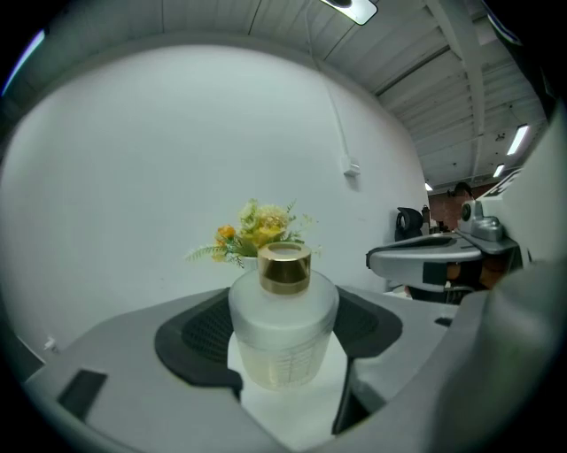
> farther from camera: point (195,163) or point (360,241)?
point (360,241)
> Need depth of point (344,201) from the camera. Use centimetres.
56.4
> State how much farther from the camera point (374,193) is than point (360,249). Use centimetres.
10.7
